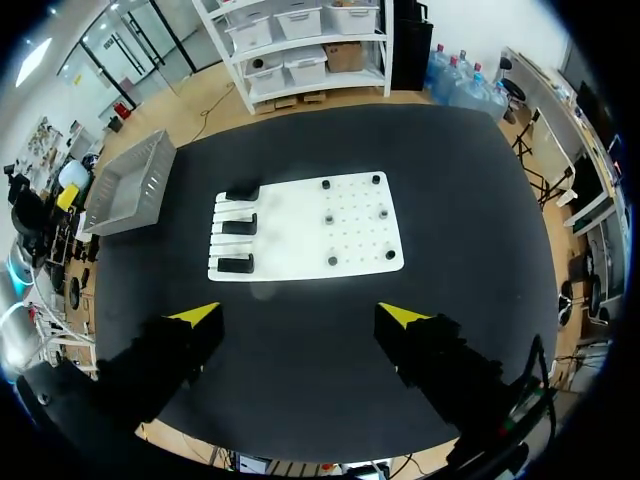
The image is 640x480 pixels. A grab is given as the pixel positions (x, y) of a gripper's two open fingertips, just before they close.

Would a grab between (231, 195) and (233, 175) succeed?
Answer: No

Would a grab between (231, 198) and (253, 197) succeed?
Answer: No

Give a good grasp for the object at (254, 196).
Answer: [[247, 214], [248, 181]]

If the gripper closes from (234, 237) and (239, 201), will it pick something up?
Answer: No

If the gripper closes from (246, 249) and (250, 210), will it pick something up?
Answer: Yes

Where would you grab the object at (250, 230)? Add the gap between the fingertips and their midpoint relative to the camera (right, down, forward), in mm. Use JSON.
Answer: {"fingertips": [[244, 217], [244, 242]], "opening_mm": 41, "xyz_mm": [-97, -6, 317]}

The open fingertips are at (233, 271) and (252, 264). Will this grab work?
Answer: No

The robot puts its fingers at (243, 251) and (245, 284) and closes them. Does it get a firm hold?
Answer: Yes

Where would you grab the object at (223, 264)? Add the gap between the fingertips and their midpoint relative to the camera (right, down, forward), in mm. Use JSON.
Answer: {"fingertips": [[240, 254], [241, 281]], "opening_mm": 42, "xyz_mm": [-100, 52, 304]}

